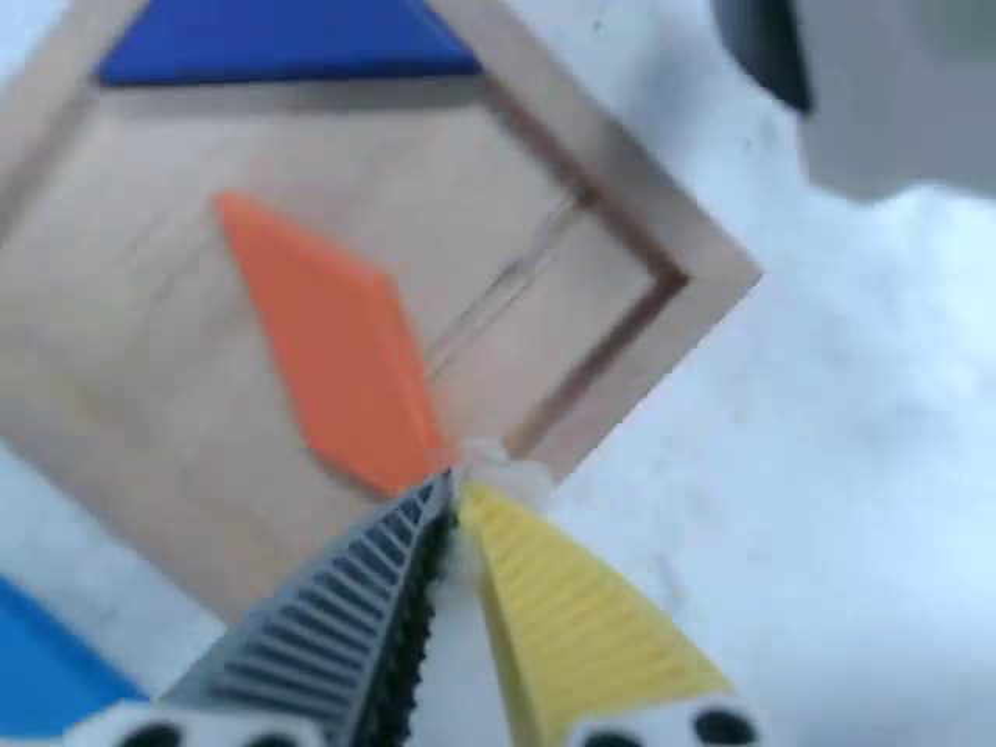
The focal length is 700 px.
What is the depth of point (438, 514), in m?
0.112
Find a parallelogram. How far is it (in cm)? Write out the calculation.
Position in the image: (326, 352)
Opposite edges: (272, 357), (401, 307)
Span in the image = √((401 - 272)² + (357 - 307)²) = 138 px
Real span ≈ 2.7 cm
Distance from the camera = focal length × real span / span in the image = 700 × 2.7 / 138 = 13.7 cm
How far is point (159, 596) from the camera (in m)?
0.150
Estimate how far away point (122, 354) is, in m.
0.141
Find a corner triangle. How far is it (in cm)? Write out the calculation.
Position in the image: (280, 41)
Opposite edges: (116, 44), (452, 34)
Span in the image = √((452 - 116)² + (44 - 34)²) = 336 px
Real span ≈ 5.9 cm
Distance from the camera = focal length × real span / span in the image = 700 × 5.9 / 336 = 12.3 cm
